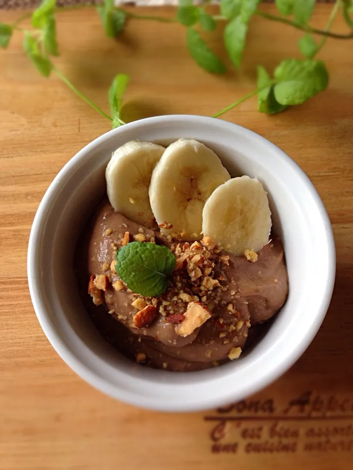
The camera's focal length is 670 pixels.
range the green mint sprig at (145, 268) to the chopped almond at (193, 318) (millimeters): 21
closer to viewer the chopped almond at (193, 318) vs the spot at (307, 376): chopped almond at (193, 318)
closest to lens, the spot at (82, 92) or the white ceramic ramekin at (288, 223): white ceramic ramekin at (288, 223)
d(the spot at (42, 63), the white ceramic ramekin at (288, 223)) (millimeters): 113
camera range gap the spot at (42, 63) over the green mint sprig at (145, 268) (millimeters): 53
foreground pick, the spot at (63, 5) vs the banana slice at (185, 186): banana slice at (185, 186)
